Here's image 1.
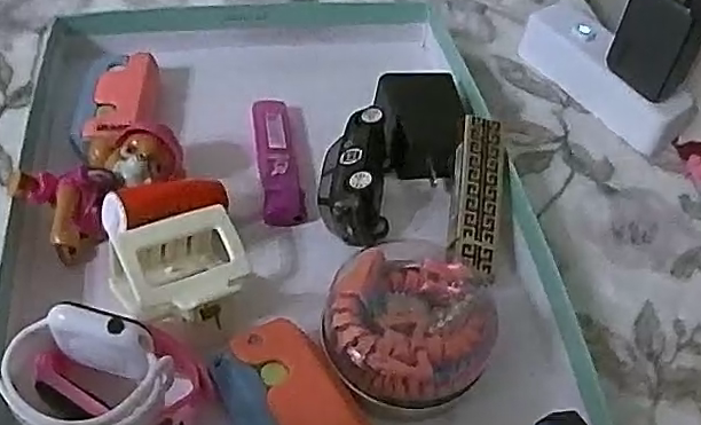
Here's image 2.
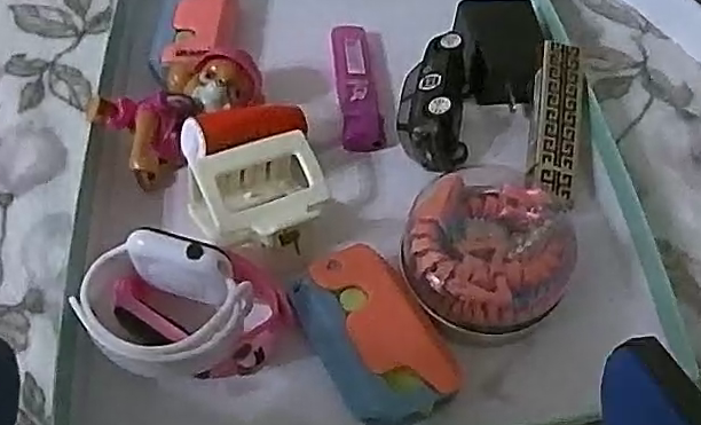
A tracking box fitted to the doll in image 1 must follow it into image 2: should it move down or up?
up
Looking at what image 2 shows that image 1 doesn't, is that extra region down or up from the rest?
down
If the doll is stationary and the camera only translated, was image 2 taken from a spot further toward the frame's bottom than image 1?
yes
